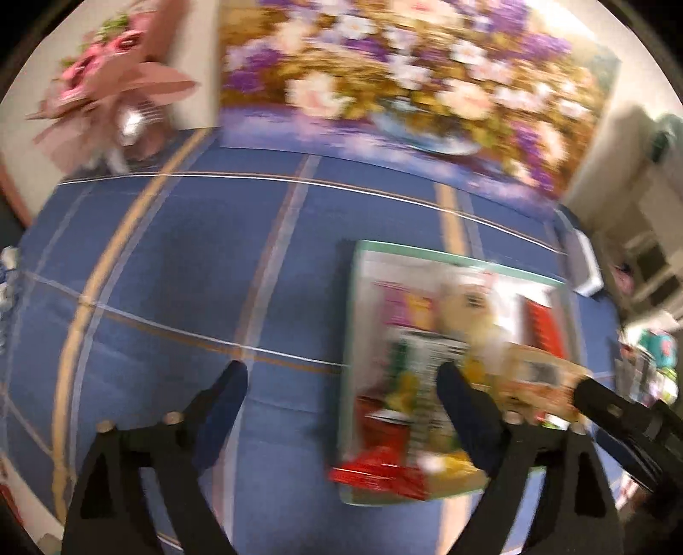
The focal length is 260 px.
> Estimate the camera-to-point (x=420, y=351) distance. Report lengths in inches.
6.7 inches
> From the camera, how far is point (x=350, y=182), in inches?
13.1 inches
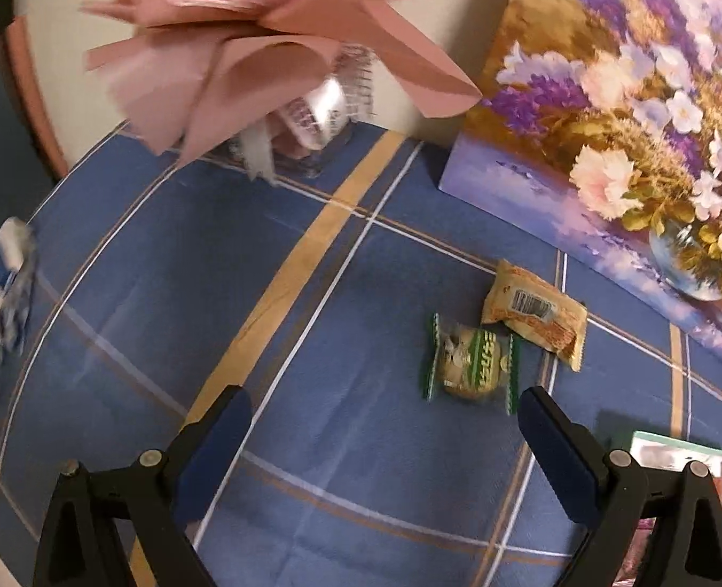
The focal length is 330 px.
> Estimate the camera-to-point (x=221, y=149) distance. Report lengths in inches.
13.1 inches
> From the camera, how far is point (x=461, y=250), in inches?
11.4 inches
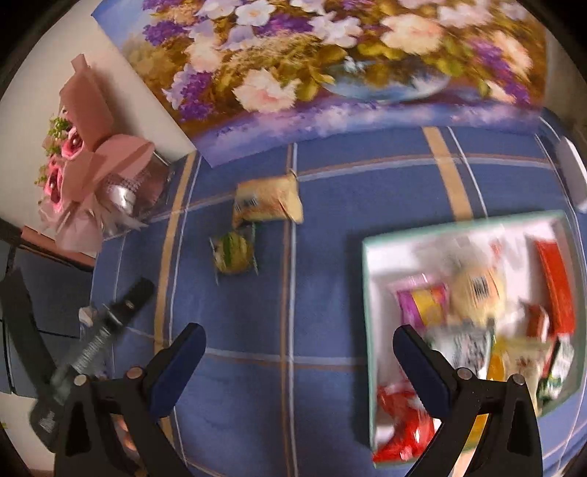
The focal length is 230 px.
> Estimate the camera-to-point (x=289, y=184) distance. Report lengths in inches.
10.1 inches
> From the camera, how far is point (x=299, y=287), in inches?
9.6 inches
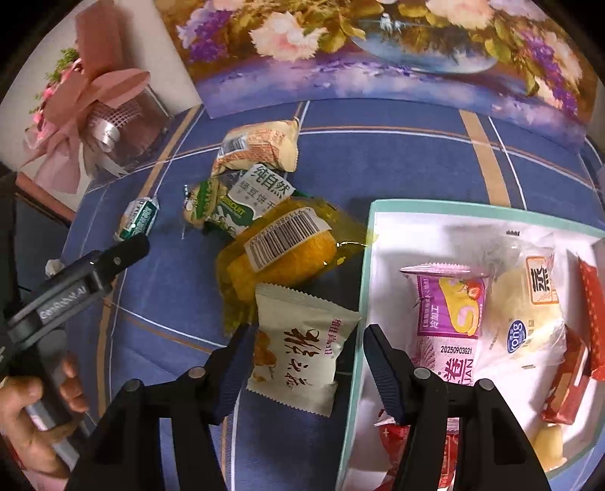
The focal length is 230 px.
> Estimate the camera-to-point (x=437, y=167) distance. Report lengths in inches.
6.8 inches
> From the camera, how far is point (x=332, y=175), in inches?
7.7 inches
